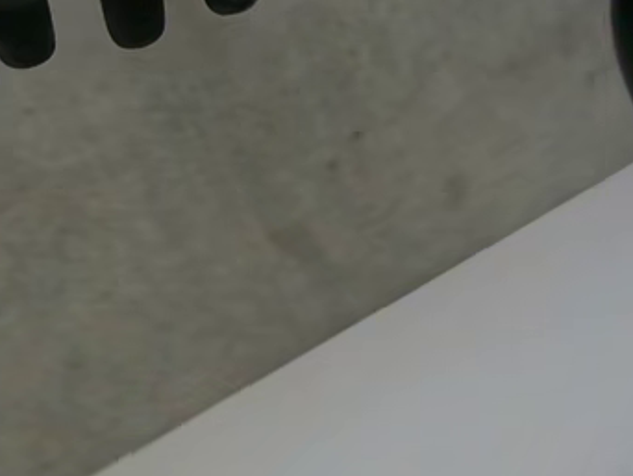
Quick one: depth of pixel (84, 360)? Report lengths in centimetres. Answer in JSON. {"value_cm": 64.3}
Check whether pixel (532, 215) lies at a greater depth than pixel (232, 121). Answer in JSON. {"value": true}
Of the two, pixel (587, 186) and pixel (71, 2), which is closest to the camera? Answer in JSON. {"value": "pixel (71, 2)"}
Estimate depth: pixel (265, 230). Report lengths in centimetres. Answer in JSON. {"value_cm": 70.0}
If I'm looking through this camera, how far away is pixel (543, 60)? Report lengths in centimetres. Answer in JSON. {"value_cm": 80.2}
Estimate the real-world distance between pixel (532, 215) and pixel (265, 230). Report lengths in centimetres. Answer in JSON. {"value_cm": 29.6}
